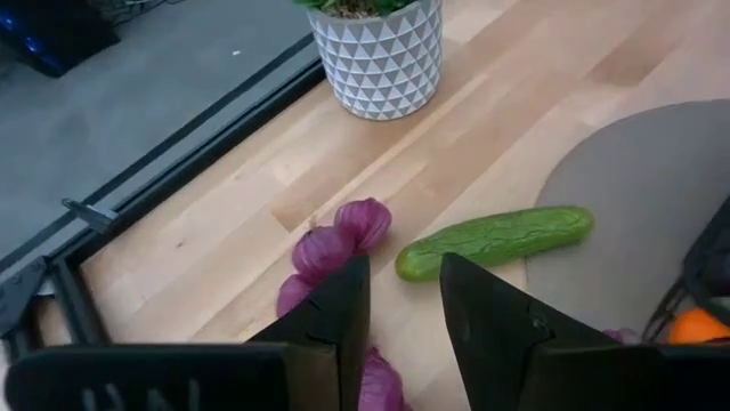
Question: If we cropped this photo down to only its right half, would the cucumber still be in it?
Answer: yes

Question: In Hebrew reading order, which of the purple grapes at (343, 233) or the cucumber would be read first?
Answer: the cucumber

